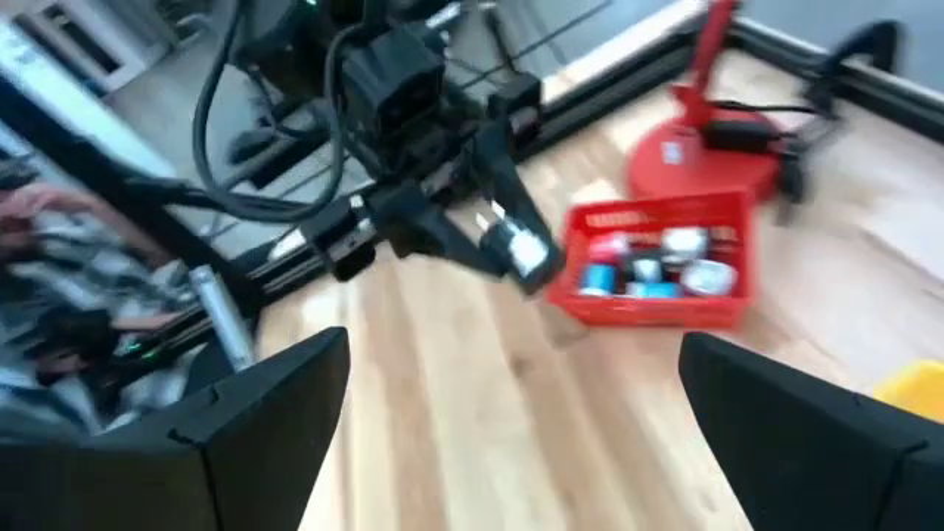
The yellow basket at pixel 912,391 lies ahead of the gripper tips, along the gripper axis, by 11.8 centimetres.
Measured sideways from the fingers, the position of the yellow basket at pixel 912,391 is 22.3 centimetres right.
